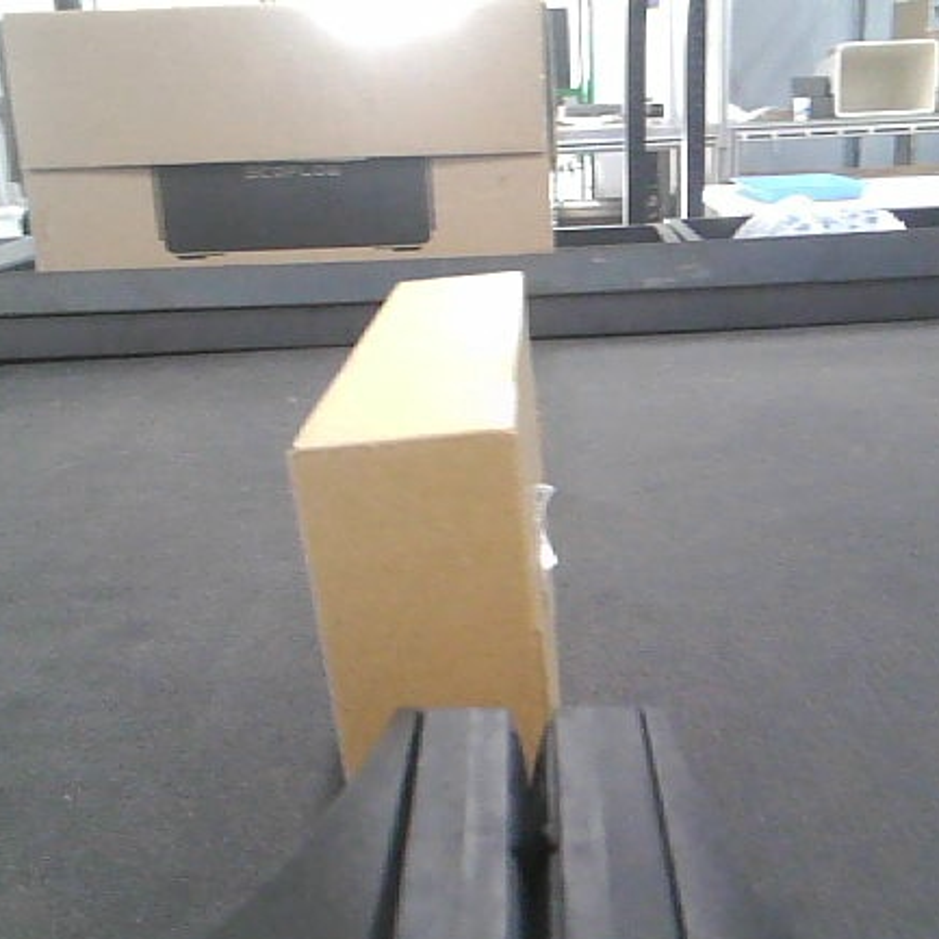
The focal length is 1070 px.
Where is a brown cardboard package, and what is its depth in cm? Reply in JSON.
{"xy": [124, 96], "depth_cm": 95.1}
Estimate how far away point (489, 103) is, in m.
0.963
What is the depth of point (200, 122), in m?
0.959
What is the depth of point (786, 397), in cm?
79.4
